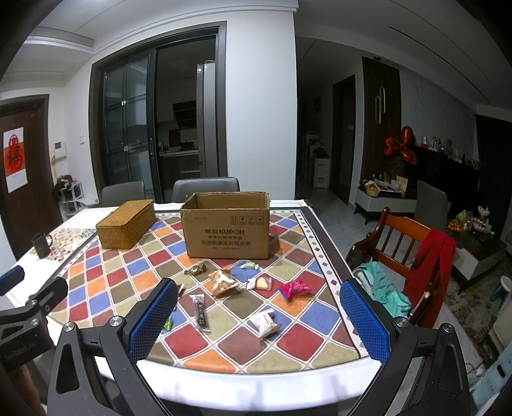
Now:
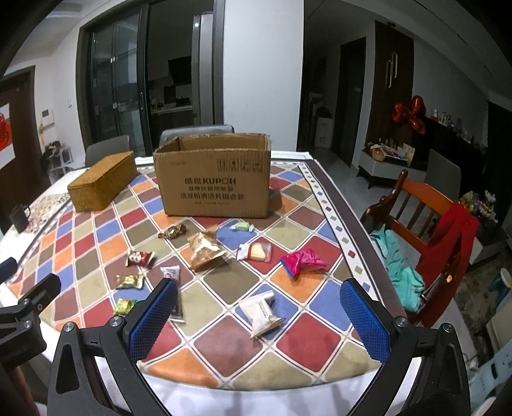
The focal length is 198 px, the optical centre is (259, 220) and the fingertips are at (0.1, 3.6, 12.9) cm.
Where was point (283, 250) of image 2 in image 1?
[280, 281]
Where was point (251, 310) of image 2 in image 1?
[258, 320]
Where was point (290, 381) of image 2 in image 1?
[287, 367]
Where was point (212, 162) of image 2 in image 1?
[226, 218]
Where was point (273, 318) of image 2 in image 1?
[273, 324]
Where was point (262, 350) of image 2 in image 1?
[266, 348]
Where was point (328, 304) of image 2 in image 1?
[314, 317]
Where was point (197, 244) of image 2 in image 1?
[217, 278]
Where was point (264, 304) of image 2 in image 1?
[267, 315]
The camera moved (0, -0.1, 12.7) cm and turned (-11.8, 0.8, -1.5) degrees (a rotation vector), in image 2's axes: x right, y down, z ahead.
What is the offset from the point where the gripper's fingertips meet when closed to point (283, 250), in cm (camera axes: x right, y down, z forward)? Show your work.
Same point in image 1: (280, 281)
Lens distortion: too large to triangulate
Depth ~ 34.2 cm
Right of the camera = (x - centre x) * depth / focal length = (283 - 259) * 34.2 / 198 = 4.1 cm
Down from the camera = (y - centre y) * depth / focal length = (250 - 220) * 34.2 / 198 = 5.2 cm
Offset = (right, down, depth) - fingertips = (4.1, 5.2, 34.2) - (0.1, 3.6, 12.9) = (4.0, 1.6, 21.3) cm
Is that point where the fingertips would close? no
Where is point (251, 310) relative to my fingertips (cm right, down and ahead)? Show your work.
Same point in image 1: (258, 320)
Lens distortion: too large to triangulate
Depth ~ 22.8 cm
Right of the camera ~ -1.0 cm
Down from the camera ~ 11.2 cm
Offset = (right, down, depth) - fingertips = (-1.0, 11.2, 22.8) - (0.1, 3.6, 12.9) = (-1.1, 7.6, 9.9) cm
Is that point where the fingertips would close? no
